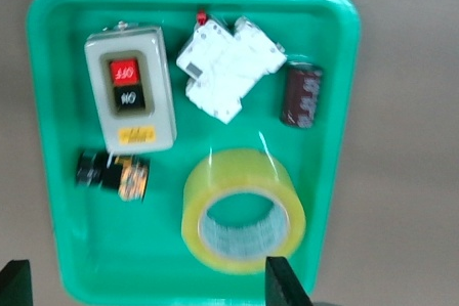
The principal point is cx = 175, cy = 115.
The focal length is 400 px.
### With the camera at the origin and axes x right, y down, z forward, what are the coordinates of the white breaker in mm?
(43, -38, 312)

### Please determine the vector pointing from the gripper's fingertips to the dark capacitor, with components in mm along the camera axes (x right, y down, z forward).
(115, -79, 162)

